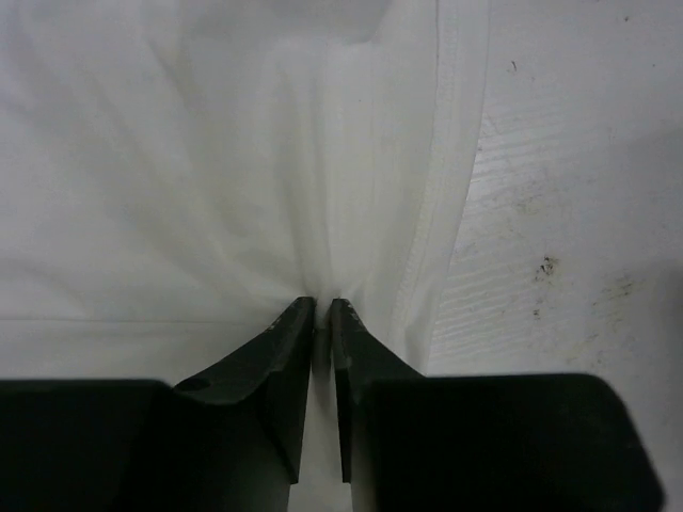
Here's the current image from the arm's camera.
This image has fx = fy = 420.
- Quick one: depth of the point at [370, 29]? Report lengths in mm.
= 159
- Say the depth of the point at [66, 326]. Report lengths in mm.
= 149
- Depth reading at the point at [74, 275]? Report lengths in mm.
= 149
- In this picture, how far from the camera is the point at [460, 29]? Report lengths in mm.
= 161
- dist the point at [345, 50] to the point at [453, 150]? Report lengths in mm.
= 56
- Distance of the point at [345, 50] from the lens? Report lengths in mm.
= 157
